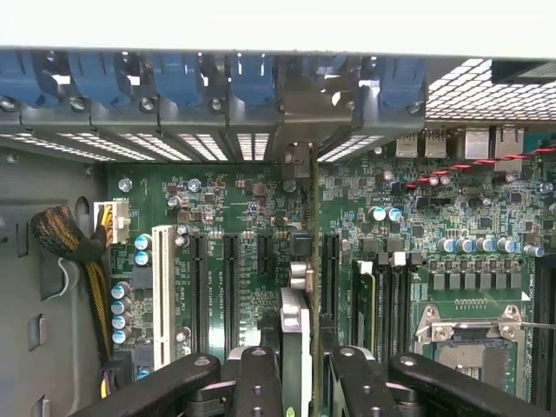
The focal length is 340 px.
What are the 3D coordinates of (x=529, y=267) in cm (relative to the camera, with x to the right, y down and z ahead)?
(16.9, 3.6, 22.6)

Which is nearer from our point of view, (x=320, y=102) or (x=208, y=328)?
(x=320, y=102)

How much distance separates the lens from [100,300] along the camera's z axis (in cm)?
19.7

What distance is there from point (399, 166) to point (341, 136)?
0.341 feet

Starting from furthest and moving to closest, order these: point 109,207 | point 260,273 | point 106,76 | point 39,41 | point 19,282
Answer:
point 260,273 > point 109,207 > point 19,282 > point 106,76 > point 39,41

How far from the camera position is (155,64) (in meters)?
0.087

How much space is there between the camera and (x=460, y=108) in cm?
15.8

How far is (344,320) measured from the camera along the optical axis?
0.220 meters

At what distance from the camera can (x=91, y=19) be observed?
0.197ft

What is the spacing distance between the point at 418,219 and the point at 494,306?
0.079 m

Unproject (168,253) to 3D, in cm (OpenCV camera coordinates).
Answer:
(-6.4, 2.4, 20.0)

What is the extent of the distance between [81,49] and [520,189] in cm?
25.6

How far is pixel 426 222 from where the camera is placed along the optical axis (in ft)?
0.725

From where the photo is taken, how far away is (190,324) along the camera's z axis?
0.698 feet

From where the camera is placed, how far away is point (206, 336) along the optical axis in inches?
8.42

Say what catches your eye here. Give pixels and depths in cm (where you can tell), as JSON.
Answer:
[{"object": "CPU socket", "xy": [469, 335], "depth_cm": 22.3}, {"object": "gpu", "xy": [295, 330]}, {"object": "blue clips", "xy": [253, 82], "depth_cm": 9.2}]

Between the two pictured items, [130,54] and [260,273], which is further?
[260,273]

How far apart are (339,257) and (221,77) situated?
0.143 m
